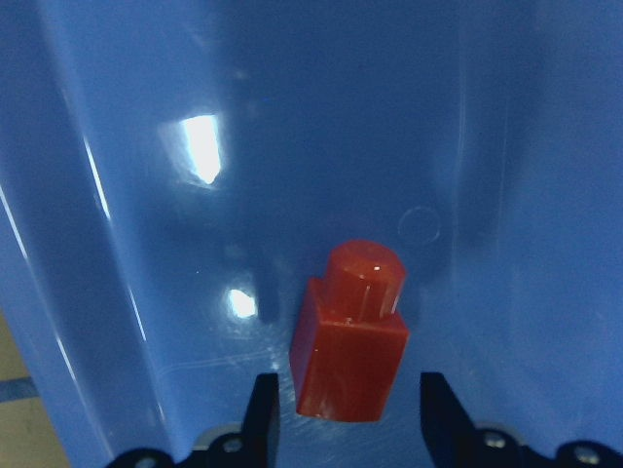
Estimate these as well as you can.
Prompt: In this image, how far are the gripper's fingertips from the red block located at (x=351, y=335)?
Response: roughly 1.2 inches

